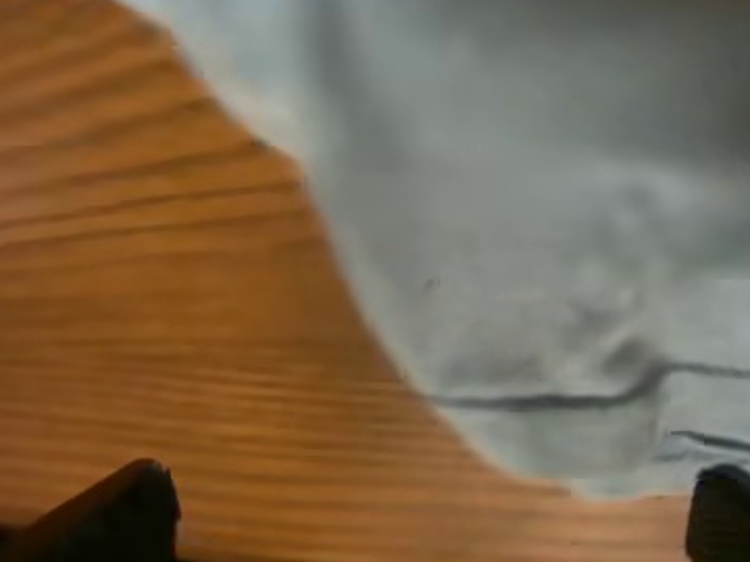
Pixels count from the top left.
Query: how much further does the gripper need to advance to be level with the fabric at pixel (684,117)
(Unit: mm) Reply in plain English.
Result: 37 mm.
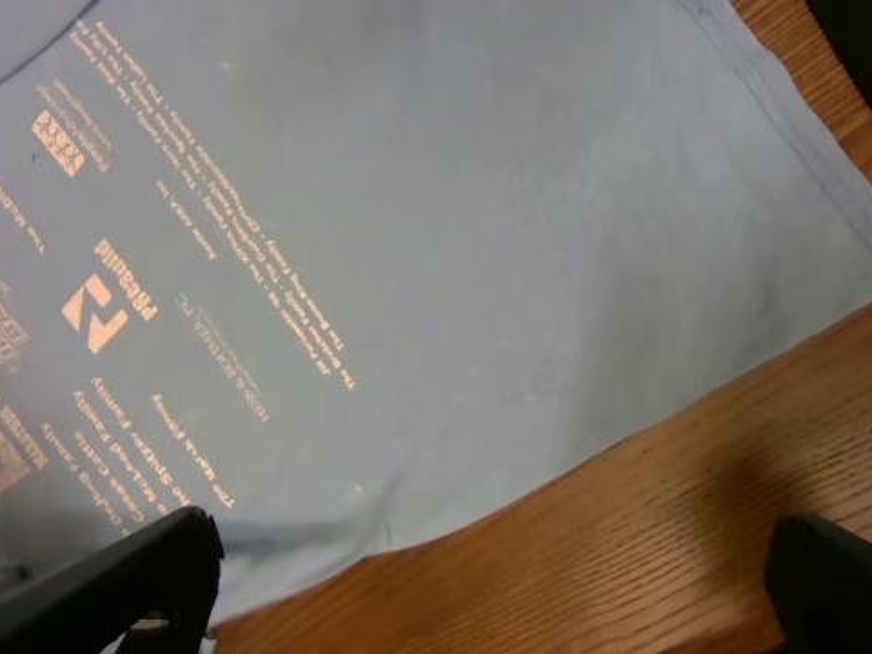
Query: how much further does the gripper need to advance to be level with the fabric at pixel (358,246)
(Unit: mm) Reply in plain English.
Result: 230 mm.
